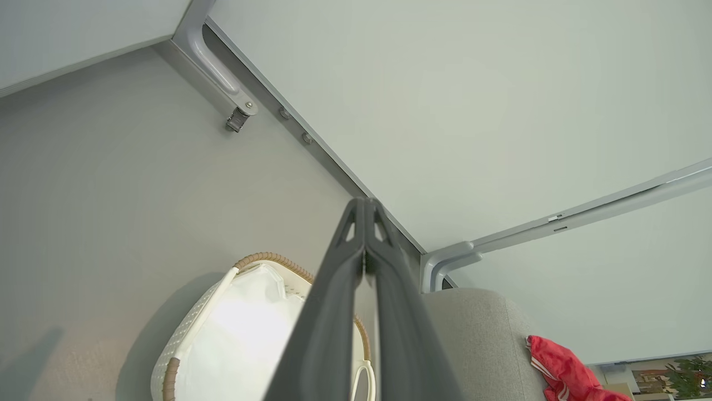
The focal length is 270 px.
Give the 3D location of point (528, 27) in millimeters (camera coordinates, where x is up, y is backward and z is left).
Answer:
(306, -491, -318)

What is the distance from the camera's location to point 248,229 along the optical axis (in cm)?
56.0

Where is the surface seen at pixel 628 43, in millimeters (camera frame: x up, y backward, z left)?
(273, -469, -498)

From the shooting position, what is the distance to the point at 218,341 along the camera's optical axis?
1.263 feet

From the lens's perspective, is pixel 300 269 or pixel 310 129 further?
pixel 310 129

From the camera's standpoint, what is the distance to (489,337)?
557 mm

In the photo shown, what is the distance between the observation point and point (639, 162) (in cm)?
60.1

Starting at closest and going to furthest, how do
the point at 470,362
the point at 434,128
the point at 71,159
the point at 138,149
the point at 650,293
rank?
the point at 71,159 < the point at 138,149 < the point at 470,362 < the point at 434,128 < the point at 650,293

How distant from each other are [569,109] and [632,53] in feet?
0.45

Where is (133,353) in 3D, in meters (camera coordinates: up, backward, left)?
(-0.221, -0.353, 0.306)

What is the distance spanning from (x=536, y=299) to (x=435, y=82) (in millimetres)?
902

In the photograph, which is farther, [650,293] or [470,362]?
[650,293]

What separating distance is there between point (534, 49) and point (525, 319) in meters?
0.58

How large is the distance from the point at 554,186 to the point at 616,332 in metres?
0.83

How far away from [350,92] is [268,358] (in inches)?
22.25

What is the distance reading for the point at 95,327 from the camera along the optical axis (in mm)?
336

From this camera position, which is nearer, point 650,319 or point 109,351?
point 109,351

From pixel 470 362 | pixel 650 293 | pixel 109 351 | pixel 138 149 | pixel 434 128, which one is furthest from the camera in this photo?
pixel 650 293

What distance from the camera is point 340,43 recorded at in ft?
1.91

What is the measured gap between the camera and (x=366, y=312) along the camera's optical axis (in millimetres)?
727

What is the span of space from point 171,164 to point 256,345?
354mm

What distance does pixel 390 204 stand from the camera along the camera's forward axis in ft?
2.80

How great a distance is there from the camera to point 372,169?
777mm
